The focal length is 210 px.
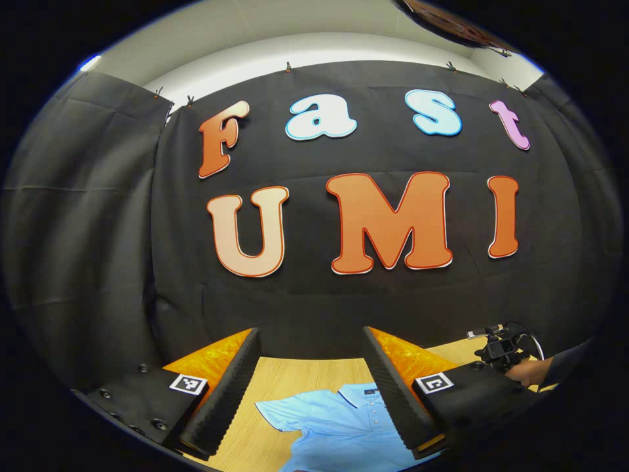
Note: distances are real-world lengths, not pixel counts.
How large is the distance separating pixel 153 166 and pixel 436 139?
1200 mm

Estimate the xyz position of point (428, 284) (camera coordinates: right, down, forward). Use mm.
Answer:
(355, 167, 565)

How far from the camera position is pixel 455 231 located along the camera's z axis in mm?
541

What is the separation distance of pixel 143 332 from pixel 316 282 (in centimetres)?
76.5

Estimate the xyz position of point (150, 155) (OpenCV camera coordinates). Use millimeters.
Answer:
(-803, -459, 723)

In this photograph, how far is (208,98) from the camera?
721 mm

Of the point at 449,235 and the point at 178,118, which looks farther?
the point at 178,118

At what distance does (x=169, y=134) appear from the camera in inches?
30.15

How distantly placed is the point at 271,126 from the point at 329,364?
99.3 cm

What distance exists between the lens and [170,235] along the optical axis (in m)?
0.720

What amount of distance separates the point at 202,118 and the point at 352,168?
29.81 inches

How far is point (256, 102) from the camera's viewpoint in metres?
0.655

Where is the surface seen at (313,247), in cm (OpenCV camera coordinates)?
(-0.3, 3.9, 62.3)

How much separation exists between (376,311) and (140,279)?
915mm

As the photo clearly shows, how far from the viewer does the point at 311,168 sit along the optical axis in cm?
61.5

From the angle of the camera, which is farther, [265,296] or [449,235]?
[265,296]

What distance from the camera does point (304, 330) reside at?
2.138ft

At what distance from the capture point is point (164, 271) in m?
0.700

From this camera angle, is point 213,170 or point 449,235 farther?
point 213,170

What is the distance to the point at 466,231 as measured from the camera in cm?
53.5

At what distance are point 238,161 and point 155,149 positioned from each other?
572mm
